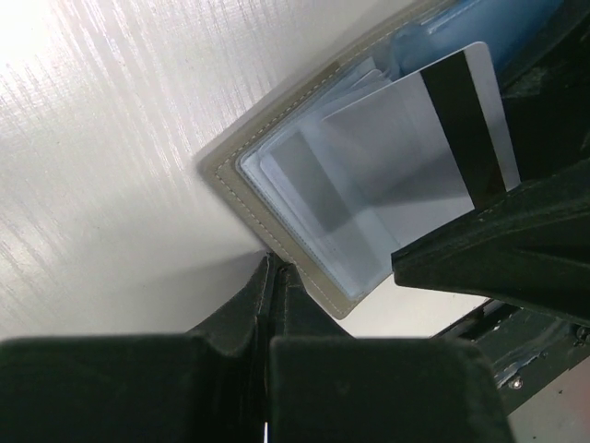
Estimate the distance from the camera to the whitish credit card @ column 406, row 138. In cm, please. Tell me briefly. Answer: Approximately 13.1 cm.
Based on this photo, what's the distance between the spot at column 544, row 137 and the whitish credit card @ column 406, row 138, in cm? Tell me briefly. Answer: roughly 4.5 cm
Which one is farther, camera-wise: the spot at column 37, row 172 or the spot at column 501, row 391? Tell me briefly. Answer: The spot at column 501, row 391 is more distant.
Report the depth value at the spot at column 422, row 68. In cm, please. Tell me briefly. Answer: It's about 11.5 cm away.
